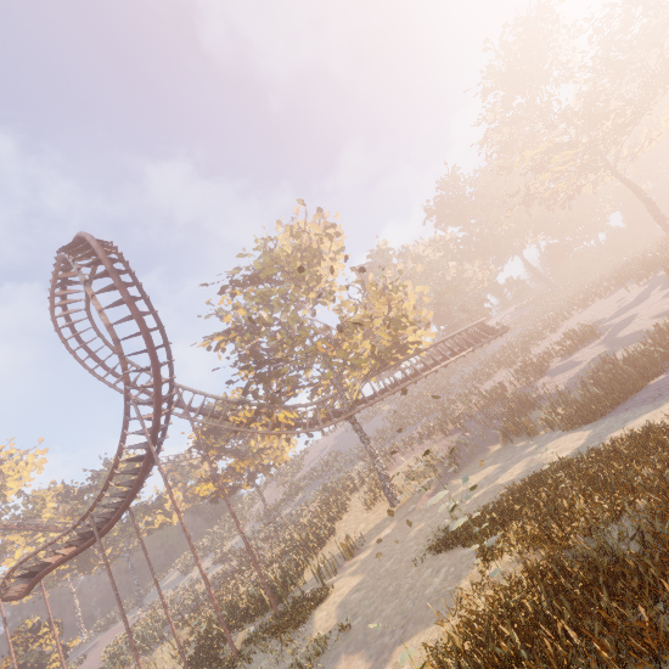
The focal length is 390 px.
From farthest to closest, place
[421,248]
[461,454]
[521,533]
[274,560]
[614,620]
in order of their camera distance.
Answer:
[421,248] > [274,560] > [461,454] > [521,533] > [614,620]

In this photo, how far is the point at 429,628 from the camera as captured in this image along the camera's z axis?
8.29 m

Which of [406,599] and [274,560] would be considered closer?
[406,599]

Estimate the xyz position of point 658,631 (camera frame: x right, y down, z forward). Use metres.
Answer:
(3.80, 3.49, 4.53)

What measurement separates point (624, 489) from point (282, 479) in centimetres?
6309

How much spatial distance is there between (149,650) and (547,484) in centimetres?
3579

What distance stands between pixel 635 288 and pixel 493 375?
48.8 feet

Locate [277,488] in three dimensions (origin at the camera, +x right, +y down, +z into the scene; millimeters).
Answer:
(-9287, 25321, 64194)

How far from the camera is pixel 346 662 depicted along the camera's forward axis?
1005 cm

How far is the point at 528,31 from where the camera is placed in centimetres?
3715

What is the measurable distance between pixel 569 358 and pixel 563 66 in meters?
30.1

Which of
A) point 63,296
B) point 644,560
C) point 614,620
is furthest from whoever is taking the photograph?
point 63,296

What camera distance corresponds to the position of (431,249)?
72732mm

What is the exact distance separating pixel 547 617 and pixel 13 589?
30.2 metres

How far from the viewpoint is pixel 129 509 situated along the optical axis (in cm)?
2241

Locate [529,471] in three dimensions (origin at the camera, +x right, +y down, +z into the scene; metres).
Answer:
(7.38, 5.18, 14.64)

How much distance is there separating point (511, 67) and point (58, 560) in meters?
53.8

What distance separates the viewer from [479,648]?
626 cm

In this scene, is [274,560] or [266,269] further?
[274,560]

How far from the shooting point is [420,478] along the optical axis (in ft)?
86.7

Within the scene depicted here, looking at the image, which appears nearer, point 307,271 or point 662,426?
point 662,426

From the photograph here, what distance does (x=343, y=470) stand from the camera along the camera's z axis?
149 ft

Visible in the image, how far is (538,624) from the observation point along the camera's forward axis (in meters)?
5.43
